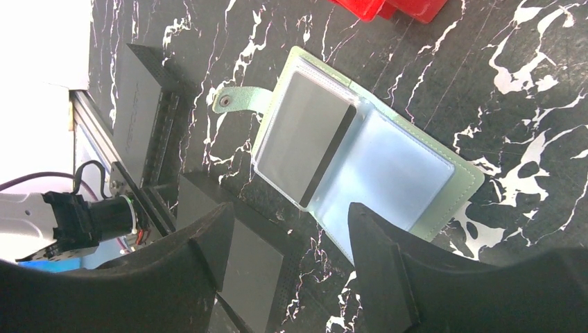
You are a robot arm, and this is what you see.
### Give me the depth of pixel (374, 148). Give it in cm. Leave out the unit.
18.7

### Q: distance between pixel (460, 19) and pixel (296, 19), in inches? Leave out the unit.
4.5

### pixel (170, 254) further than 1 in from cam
yes

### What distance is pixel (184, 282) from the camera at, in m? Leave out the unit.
0.084

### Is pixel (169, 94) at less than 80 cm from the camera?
yes

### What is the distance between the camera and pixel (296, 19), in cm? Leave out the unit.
22.5

